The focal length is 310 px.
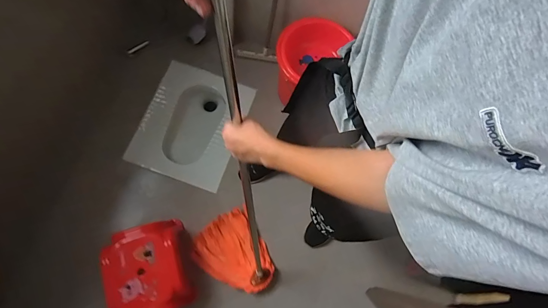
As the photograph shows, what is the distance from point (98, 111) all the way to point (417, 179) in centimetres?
174.8

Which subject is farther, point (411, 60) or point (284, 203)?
point (284, 203)

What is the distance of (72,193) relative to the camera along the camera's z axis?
1.439 metres

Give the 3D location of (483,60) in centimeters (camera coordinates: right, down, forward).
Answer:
(13.8, -6.2, 20.8)

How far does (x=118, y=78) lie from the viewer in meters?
1.640

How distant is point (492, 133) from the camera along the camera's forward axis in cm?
21.2

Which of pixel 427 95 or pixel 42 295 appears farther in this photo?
pixel 42 295

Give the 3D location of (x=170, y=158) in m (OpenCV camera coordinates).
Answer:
(-0.478, 0.021, 1.455)

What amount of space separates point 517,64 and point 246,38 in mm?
1449

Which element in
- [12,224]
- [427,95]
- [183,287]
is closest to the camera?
[427,95]

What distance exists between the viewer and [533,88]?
189 millimetres

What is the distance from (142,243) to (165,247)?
8.0 centimetres

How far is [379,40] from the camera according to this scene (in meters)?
0.373

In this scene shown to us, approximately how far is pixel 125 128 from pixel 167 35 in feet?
1.914

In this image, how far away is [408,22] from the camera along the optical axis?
29.3 centimetres

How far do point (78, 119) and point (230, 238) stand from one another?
1027 mm

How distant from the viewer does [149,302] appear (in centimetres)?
108.7

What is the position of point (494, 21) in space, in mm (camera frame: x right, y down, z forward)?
(139, -84, 199)

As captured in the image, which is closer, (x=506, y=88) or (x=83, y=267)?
(x=506, y=88)

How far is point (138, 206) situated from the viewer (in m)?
1.351

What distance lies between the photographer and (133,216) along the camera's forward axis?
1.347 m

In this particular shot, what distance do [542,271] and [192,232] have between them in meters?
1.370

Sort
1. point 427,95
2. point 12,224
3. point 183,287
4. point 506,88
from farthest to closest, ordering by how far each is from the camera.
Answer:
point 12,224
point 183,287
point 427,95
point 506,88
